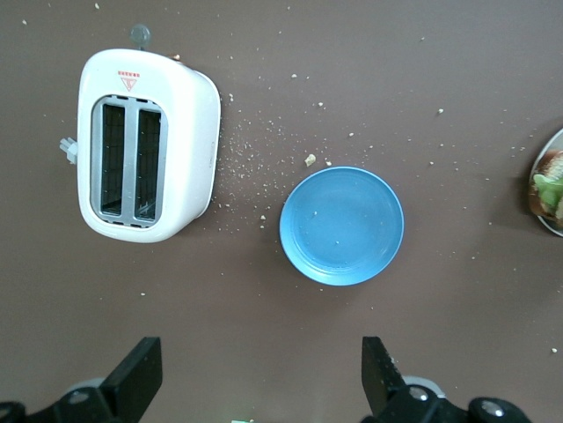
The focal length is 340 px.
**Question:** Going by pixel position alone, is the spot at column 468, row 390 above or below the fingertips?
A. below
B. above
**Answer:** A

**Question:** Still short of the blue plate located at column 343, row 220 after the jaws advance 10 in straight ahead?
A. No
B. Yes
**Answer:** B

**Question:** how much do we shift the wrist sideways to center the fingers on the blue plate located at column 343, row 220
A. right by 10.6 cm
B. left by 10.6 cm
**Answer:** A

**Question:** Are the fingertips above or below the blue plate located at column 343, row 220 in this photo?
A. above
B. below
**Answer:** B

